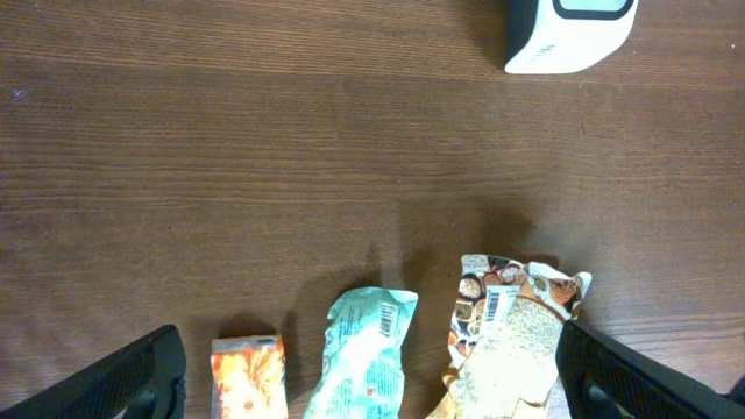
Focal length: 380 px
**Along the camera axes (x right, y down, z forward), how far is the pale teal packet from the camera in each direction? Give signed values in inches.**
(-0.5, 5.4, 11.3)

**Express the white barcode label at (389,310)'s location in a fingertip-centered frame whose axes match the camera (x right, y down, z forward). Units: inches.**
(0.5, 1.7, 7.7)

